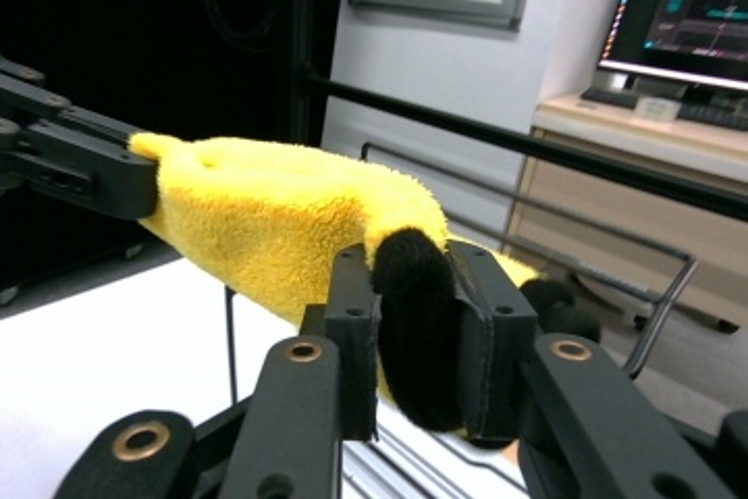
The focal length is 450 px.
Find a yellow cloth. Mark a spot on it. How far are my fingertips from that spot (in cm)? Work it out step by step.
Where the fingertips would meet: pixel (404, 275), depth ≈ 11.2 cm
Yellow cloth: pixel (266, 202), depth ≈ 13.1 cm
Forward = object depth − fingertip depth = 13.1 − 11.2 = 1.9 cm
Right of the fingertips ≈ -3.8 cm
Down from the fingertips ≈ -2.0 cm
Distance = √(forward² + right² + down²) = √(1.9² + (-3.8)² + (-2.0)²) = 4.7 cm
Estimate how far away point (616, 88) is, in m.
1.539
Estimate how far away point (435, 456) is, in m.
0.397
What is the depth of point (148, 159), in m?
0.157
